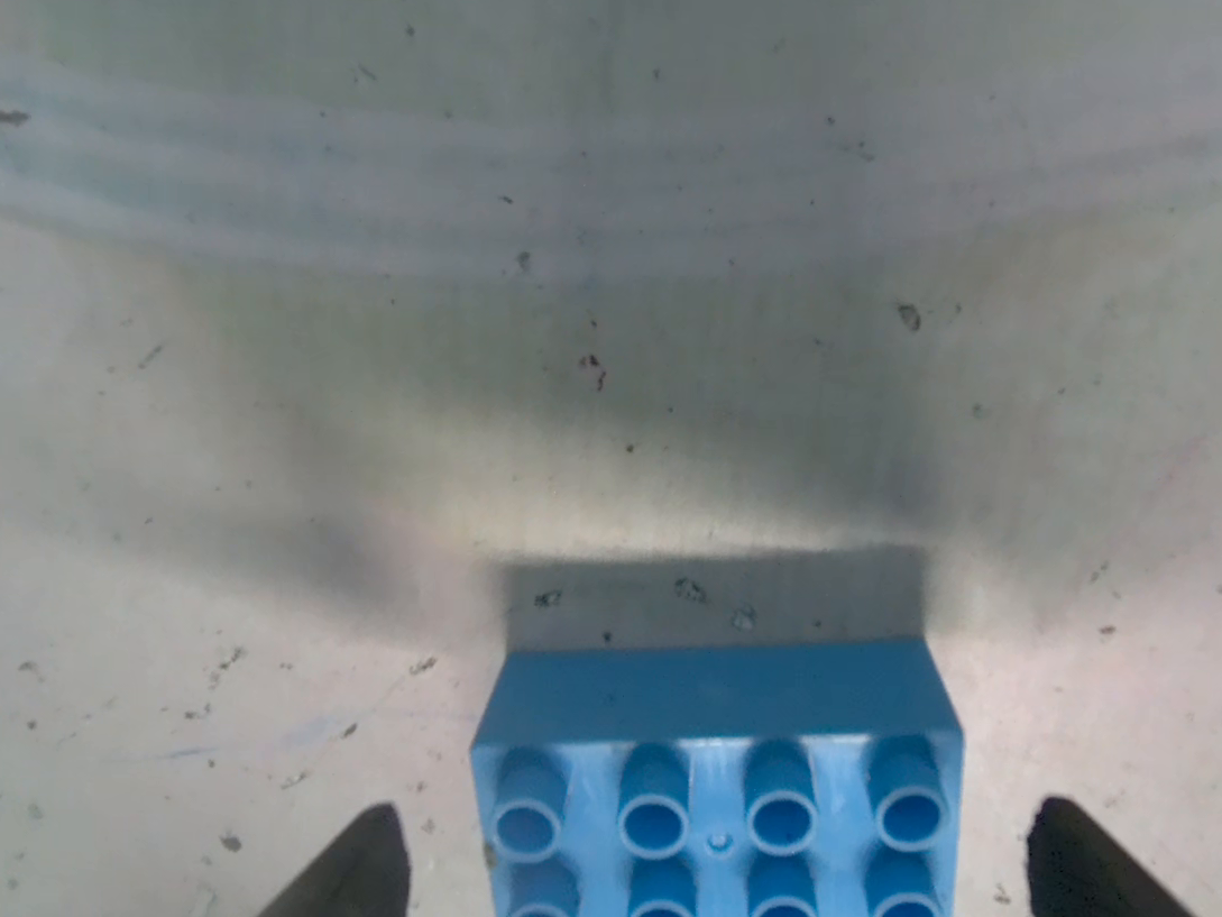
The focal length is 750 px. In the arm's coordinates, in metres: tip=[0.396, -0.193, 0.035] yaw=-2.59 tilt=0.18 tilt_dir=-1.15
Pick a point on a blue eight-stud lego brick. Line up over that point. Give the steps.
Blue eight-stud lego brick: at (719, 830)
Spot straight below the gripper: (717, 780)
Gap right in the picture: about 0.001 m
Gap up in the picture: about -0.008 m
Picture right, in the arm's axes = (cos(yaw), sin(yaw)) = (cos(-2.59), sin(-2.59)) = (-0.852, -0.524)
Picture up, in the arm's axes = (-sin(yaw), cos(yaw)) = (0.524, -0.852)
Move = gap right * picture right + gap up * picture up = 0.001 * (-0.852, -0.524) + (-0.008) * (0.524, -0.852) = (-0.005, 0.006) m
Target = tip + move = (0.396, -0.193) + (-0.005, 0.006) = (0.391, -0.187) m
Distance to move = sqrt((-0.005)^2 + 0.006^2) = 0.008 m
Lined up before moving (within 0.02 m)? 0.008 < 0.02, so yes
